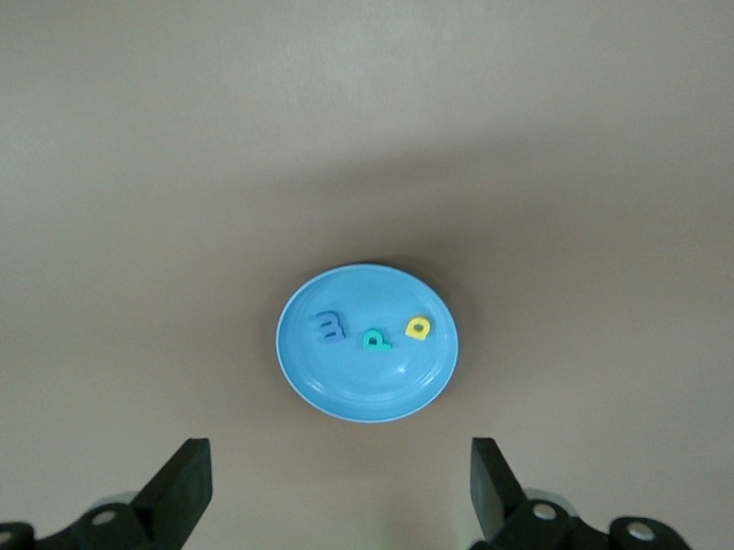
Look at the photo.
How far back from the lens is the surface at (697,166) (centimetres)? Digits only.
42.3
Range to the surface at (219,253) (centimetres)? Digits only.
47.6
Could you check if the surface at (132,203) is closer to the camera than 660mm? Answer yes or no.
yes
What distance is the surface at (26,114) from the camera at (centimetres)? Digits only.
43.0
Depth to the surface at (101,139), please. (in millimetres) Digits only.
436
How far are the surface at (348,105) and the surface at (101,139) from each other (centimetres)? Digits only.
24.7
